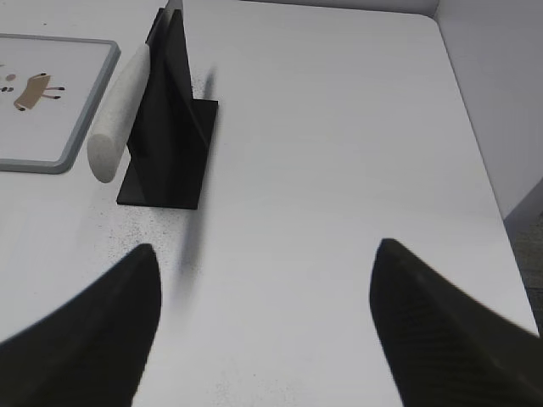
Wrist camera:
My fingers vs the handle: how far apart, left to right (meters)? left by 0.10
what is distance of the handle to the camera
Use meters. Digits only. 0.28
